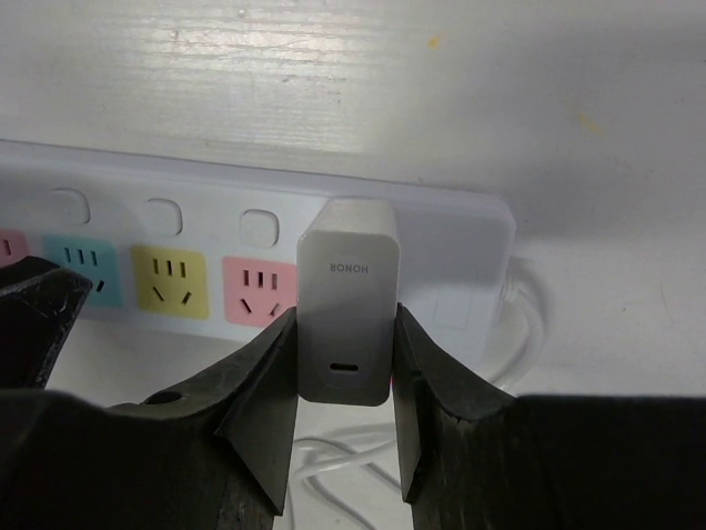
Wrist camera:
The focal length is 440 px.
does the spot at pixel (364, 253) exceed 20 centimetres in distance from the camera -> no
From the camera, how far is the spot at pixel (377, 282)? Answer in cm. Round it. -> 12
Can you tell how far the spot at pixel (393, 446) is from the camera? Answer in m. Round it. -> 0.26
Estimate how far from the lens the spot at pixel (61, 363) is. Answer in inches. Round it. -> 10
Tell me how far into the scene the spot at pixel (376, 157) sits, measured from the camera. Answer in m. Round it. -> 0.19
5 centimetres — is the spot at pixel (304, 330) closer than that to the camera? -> no
